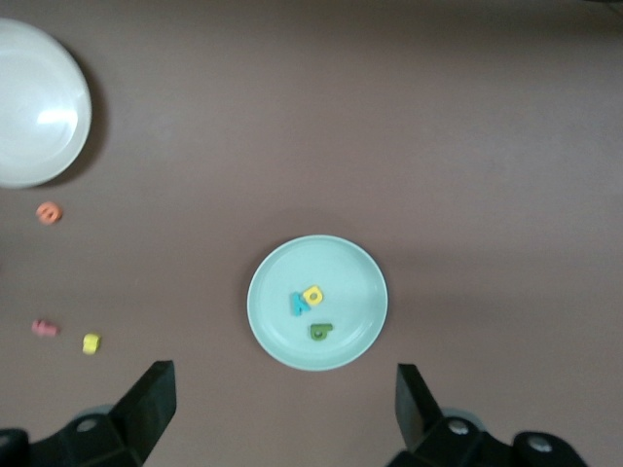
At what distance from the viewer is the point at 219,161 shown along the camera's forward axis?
52.2 centimetres

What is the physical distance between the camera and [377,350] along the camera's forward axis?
574 mm

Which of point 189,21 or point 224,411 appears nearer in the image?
point 189,21

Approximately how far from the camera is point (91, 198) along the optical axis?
1.704ft

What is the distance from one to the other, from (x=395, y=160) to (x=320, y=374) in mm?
339

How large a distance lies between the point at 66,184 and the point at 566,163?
715 mm

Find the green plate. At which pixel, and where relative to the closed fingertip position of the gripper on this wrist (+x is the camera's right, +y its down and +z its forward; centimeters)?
[273, 292], offset (-4.8, 2.3, 37.9)

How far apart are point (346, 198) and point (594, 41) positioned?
416 millimetres

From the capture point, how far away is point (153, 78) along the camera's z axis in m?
0.50

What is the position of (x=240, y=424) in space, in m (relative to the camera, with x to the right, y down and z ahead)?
(-0.113, 0.293, 0.579)

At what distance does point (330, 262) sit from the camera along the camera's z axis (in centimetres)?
54.4

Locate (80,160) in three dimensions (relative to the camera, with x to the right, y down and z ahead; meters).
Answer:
(-0.320, -0.103, 0.512)

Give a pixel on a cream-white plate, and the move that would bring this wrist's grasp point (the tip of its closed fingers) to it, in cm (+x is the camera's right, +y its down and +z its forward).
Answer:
[39,58], offset (-34.4, -28.8, 31.9)

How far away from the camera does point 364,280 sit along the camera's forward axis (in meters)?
0.55

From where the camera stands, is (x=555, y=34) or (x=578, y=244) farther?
(x=578, y=244)

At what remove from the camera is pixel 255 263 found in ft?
1.78

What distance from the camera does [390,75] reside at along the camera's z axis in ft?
1.71

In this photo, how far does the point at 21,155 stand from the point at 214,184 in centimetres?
25.7
